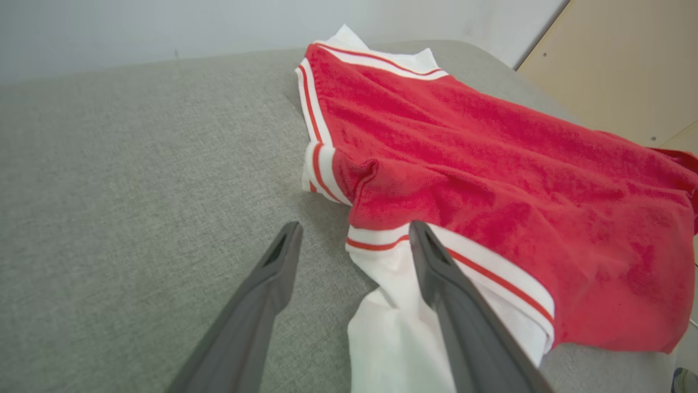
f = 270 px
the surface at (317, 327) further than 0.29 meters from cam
No.

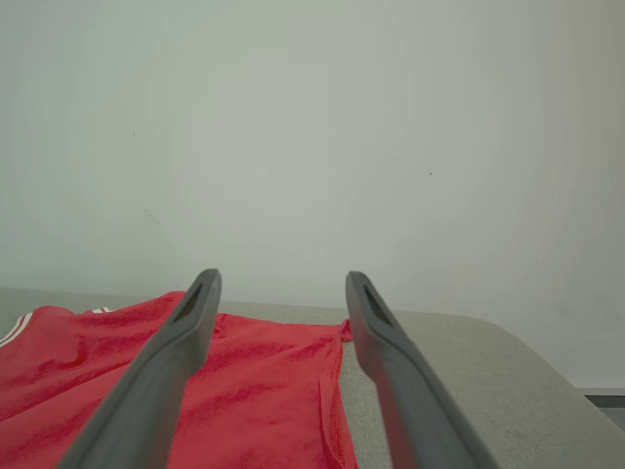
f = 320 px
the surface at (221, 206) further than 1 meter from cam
No.

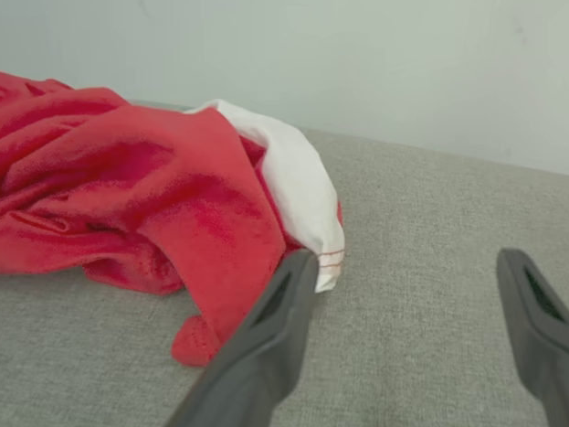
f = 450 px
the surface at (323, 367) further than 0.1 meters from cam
Yes.

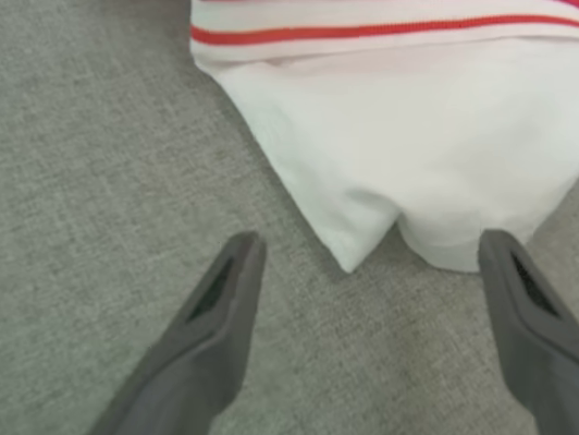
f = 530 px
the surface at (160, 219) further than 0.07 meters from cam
Yes.

